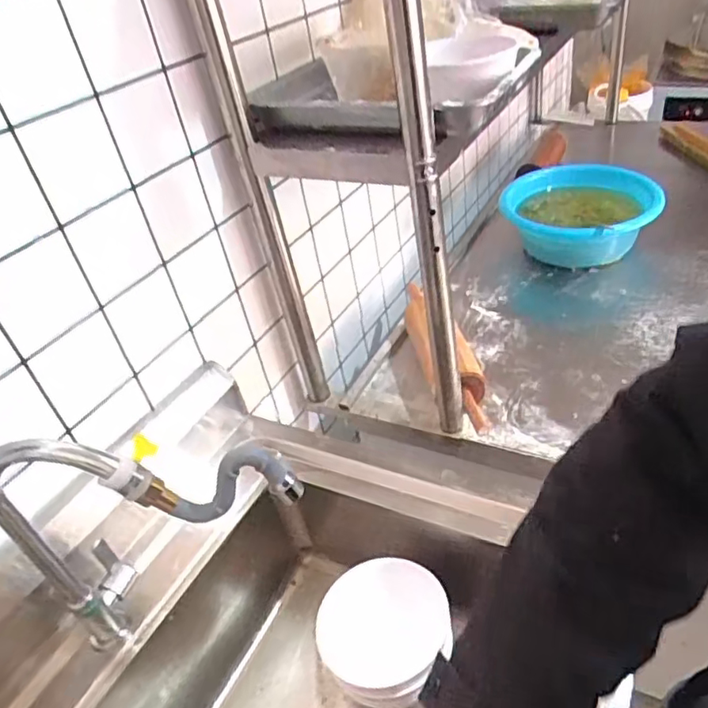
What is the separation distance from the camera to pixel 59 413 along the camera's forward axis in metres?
0.691

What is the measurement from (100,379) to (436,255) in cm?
43.0

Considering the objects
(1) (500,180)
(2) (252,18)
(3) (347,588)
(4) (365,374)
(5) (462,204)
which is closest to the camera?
(3) (347,588)

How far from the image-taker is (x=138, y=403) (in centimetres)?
79.0

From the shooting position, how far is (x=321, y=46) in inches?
35.09

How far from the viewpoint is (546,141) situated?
78.38 inches

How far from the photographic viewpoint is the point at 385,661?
64.8 cm

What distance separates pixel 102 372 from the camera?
0.725 m

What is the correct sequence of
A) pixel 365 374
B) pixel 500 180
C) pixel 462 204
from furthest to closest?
1. pixel 500 180
2. pixel 462 204
3. pixel 365 374

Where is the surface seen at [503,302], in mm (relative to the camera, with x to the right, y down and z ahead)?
(318, -110, 1224)

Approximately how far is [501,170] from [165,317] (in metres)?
1.488

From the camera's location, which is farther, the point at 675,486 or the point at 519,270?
the point at 519,270

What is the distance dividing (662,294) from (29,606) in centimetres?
113.0

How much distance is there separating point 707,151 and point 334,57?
1242mm

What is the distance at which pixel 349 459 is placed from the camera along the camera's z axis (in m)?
0.793

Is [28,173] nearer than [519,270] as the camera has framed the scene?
Yes

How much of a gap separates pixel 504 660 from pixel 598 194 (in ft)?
4.262

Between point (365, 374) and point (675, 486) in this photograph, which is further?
point (365, 374)

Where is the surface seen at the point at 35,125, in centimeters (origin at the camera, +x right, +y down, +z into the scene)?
(-30.2, -21.9, 59.6)

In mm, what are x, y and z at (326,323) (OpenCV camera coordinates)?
(-49, -59, 1150)

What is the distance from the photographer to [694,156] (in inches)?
64.10

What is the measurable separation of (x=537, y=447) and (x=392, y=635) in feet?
1.215

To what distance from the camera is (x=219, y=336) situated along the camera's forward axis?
1.041 m
